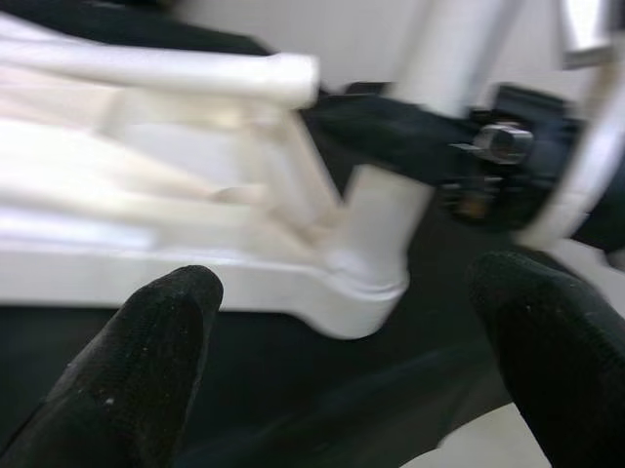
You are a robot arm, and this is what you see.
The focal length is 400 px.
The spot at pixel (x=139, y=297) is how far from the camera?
Close to 75 mm.

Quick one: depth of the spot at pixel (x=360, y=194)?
Maybe 226 mm.

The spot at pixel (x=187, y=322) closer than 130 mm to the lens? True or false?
true

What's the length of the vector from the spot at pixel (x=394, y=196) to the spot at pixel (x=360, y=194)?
approx 21 mm

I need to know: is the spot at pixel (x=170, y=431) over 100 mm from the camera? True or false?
false

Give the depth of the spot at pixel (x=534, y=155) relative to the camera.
137 mm.

